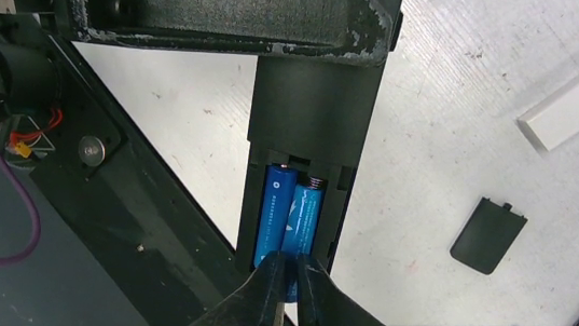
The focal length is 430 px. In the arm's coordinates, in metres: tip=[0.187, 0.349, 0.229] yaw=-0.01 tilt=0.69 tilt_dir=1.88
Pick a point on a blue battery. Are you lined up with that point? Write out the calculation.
Blue battery: pixel (281, 179)
Going straight down, the gripper lands at: (359, 173)
Offset right in the image ~ -0.002 m
Offset up in the image ~ 0.028 m
Image right, in the arm's axes = (cos(yaw), sin(yaw)) = (cos(-0.01), sin(-0.01)) = (1.000, -0.010)
Image up, in the arm's axes = (-sin(yaw), cos(yaw)) = (0.010, 1.000)
Move = offset right * image right + offset up * image up = -0.002 * (1.000, -0.010) + 0.028 * (0.010, 1.000) = (-0.002, 0.028) m
Goal = tip + move = (0.187, 0.349) + (-0.002, 0.028) = (0.185, 0.377) m
Length of the move = sqrt((-0.002)**2 + 0.028**2) = 0.028 m
Lined up (within 0.02 m)? 0.028 >= 0.02, so no
